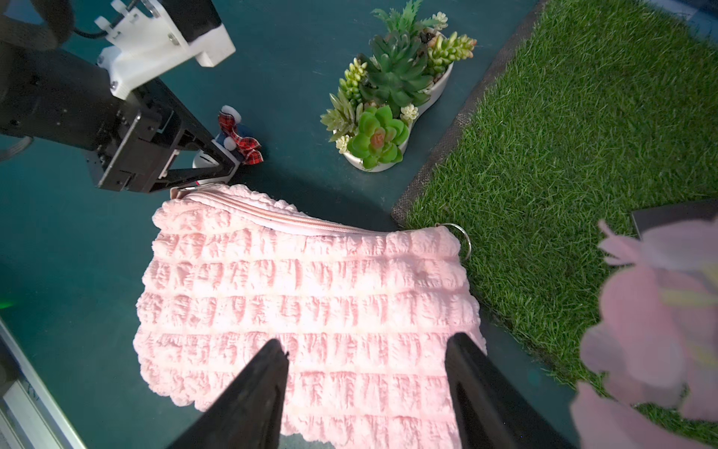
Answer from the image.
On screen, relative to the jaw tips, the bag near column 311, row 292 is higher.
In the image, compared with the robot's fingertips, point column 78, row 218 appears higher.
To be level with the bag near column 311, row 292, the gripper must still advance 9.6 cm.
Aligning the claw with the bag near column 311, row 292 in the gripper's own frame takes 4.4 cm left and 5.7 cm down.
